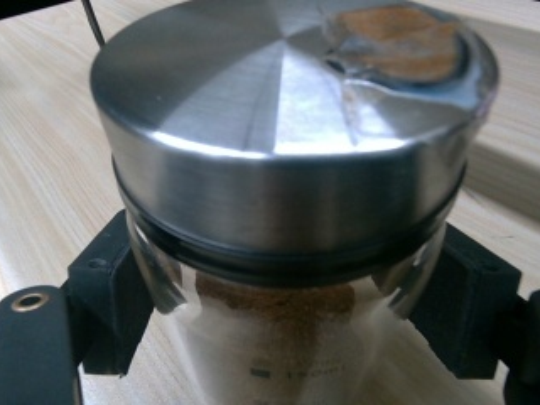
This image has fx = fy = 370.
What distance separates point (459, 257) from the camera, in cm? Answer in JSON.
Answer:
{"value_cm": 7}
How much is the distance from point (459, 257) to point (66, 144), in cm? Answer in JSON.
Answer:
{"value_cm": 25}
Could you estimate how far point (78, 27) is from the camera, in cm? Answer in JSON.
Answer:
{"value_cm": 38}
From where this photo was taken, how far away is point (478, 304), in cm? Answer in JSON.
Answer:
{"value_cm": 7}
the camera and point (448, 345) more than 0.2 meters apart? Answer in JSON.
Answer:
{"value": false}
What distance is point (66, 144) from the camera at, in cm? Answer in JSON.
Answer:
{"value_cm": 24}
